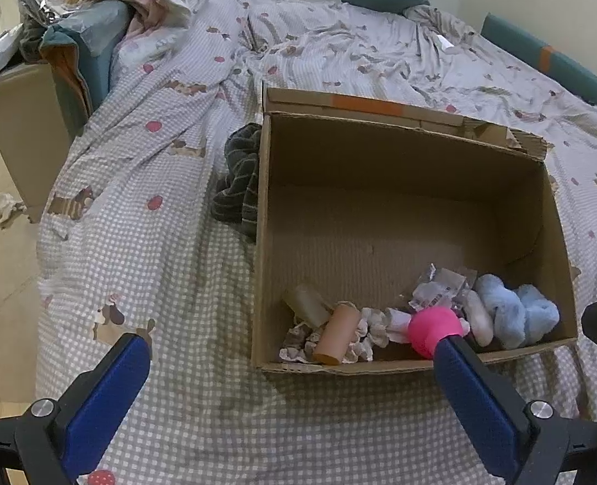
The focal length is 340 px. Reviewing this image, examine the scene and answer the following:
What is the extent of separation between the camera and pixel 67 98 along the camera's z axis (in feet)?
1.338

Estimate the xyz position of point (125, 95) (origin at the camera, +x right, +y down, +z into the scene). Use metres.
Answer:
(-0.275, -0.234, 0.455)

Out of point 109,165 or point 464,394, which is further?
point 109,165

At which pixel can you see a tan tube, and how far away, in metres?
[335, 333], 0.253 metres

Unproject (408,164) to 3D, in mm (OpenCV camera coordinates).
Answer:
(105, -74, 305)

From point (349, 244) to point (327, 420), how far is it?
0.547 ft

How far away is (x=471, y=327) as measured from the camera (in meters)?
0.270

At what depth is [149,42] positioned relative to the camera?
1.640 ft

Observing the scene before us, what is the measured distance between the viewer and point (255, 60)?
2.271 ft

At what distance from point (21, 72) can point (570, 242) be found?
1.091 m

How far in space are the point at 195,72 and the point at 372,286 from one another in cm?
49.9

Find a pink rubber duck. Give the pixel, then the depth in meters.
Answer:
[434, 329], 0.253 meters

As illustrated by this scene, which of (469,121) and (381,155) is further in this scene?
(469,121)

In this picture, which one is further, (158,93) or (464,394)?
(158,93)

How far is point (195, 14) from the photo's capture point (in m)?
0.692

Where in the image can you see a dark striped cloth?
[238, 186]

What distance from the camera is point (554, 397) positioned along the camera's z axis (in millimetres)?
234

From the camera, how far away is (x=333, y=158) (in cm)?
29.8

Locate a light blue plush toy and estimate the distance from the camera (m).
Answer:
[516, 313], 0.256 m

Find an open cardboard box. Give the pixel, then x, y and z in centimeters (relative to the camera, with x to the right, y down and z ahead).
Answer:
(351, 224), at (5.3, -1.8, 33.7)

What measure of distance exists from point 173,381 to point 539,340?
32.9cm

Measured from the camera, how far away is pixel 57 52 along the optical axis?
334 millimetres
